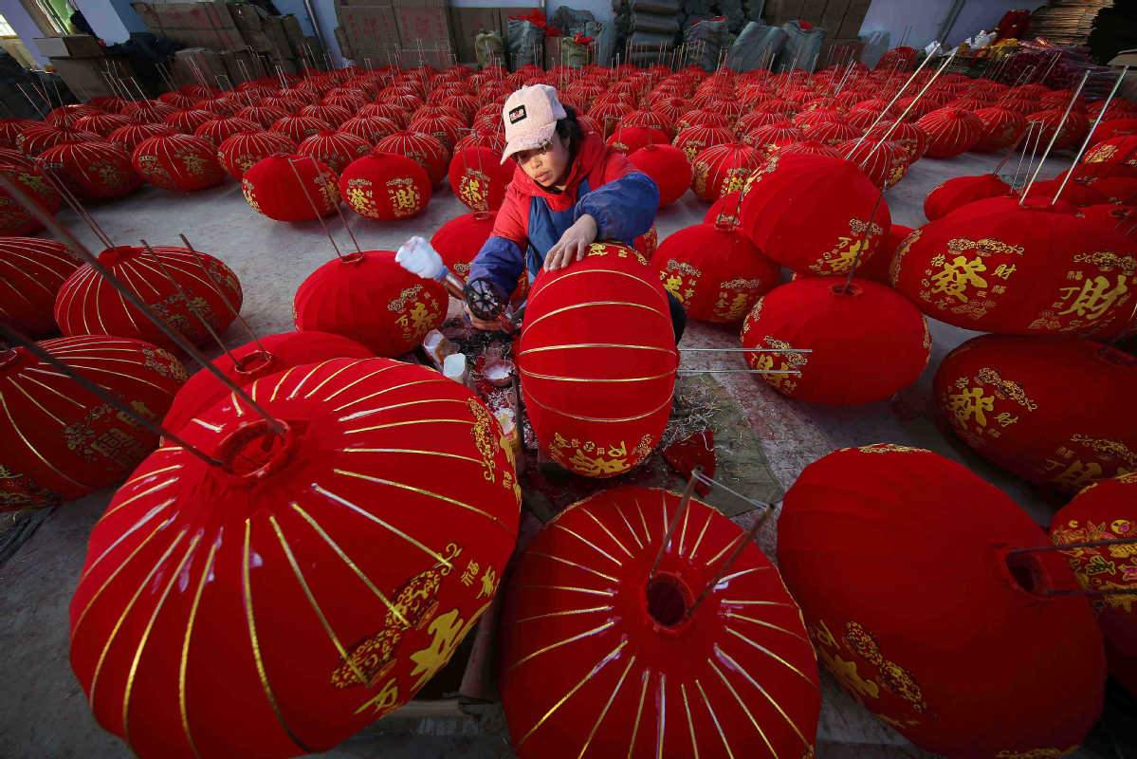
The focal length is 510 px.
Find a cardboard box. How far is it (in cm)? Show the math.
Position in the image: (69, 46)
Endpoints: (35, 45), (102, 47)
Size in the image = √((102 − 35)² + (47 − 45)²) = 67 px
Actual size ≈ 63.8 cm
Distance = focal length × actual size ÷ size in the image = 510 × 63.8 ÷ 67 = 485.6 cm
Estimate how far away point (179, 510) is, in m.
0.760
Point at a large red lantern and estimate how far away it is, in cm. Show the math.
Position in the image: (599, 360)
Endpoints: (595, 474), (601, 243)
Size in the image = √((601 − 595)² + (474 − 243)²) = 231 px
Actual size ≈ 50.2 cm
Distance = focal length × actual size ÷ size in the image = 510 × 50.2 ÷ 231 = 110.8 cm
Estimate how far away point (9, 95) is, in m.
4.699
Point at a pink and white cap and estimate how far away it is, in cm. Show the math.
Position in the image: (530, 119)
Endpoints: (502, 161), (550, 86)
Size in the image = √((550 − 502)² + (161 − 86)²) = 89 px
Actual size ≈ 21.4 cm
Distance = focal length × actual size ÷ size in the image = 510 × 21.4 ÷ 89 = 122.6 cm
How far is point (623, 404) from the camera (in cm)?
108.5
